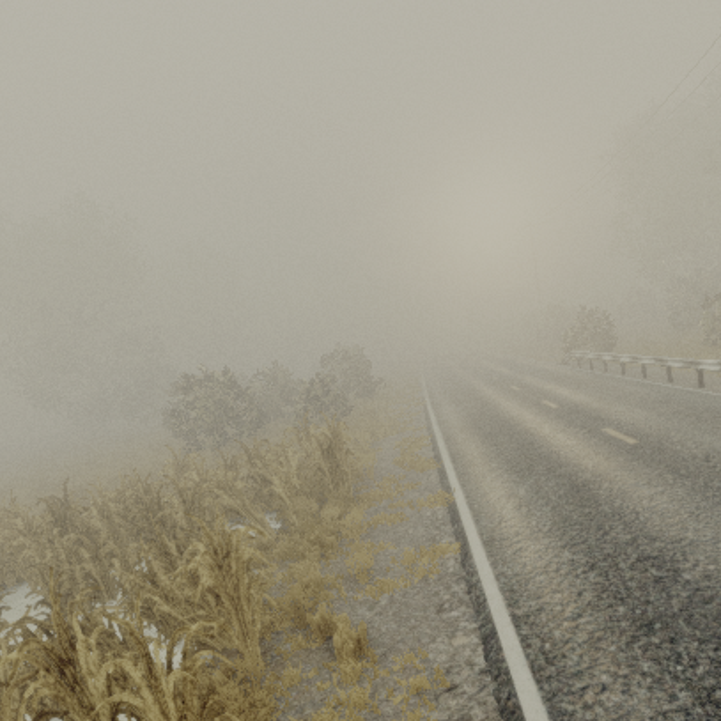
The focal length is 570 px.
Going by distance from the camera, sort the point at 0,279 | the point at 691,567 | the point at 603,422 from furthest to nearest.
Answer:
the point at 0,279
the point at 603,422
the point at 691,567

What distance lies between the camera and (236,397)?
2457 centimetres

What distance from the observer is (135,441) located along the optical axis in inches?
1371

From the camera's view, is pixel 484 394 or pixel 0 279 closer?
pixel 484 394

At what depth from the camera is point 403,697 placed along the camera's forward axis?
4644mm

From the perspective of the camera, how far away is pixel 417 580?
7223 mm

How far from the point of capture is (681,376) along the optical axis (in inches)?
740

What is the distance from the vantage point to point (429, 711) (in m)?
4.49

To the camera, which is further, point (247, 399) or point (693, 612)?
point (247, 399)

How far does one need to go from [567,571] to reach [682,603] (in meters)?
1.41

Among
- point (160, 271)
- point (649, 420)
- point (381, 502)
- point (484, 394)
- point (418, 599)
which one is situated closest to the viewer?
point (418, 599)

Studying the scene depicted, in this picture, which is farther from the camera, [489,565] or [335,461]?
[335,461]

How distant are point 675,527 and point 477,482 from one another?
4.54 meters

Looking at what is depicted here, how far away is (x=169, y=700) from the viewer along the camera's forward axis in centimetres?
379

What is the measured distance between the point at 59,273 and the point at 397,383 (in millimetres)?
26467

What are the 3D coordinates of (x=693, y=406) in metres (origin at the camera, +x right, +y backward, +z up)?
(7.96, -12.84, -1.12)

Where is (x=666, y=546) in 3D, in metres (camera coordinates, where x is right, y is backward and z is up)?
(3.52, -5.98, -2.13)

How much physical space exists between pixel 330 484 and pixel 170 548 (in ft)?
13.8
